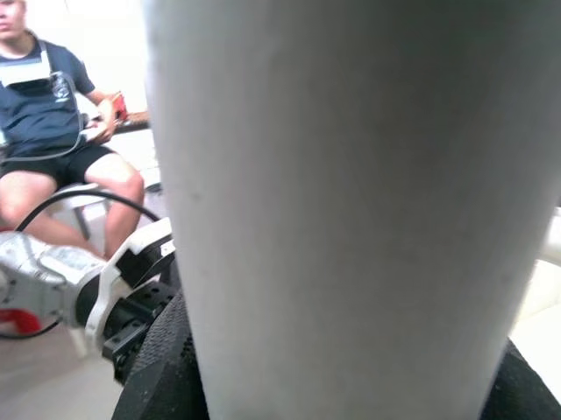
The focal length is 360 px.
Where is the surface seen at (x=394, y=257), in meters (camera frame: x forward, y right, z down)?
(0.047, 0.015, 0.007)

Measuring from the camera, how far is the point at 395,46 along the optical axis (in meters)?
0.039

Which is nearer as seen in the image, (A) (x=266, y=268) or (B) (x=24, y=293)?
(A) (x=266, y=268)

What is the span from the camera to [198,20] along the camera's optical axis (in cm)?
4.2

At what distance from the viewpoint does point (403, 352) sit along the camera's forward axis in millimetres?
53

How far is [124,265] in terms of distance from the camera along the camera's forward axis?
24.1 centimetres

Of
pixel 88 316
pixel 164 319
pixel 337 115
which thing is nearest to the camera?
pixel 337 115

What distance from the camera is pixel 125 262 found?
23.9cm

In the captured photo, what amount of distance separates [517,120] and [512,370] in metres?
0.049

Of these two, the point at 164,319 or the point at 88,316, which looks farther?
the point at 88,316

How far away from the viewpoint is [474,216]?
4.6 centimetres

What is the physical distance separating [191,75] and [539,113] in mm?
43

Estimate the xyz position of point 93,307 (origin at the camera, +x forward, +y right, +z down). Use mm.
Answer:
(269, -144, 78)

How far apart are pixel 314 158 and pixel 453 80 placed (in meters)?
0.018

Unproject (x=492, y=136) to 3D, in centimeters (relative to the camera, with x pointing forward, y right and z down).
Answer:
(4.2, 2.5, -0.8)

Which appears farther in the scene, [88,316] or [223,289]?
[88,316]

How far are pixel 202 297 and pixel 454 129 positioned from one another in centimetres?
4.5

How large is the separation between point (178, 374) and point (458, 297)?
48 mm

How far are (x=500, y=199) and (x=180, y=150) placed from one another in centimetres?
4.4

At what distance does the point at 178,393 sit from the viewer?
0.061m

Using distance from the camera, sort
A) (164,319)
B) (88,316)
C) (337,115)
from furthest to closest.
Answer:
(88,316)
(164,319)
(337,115)

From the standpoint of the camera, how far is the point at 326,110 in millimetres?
41

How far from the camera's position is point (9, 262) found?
0.312 m
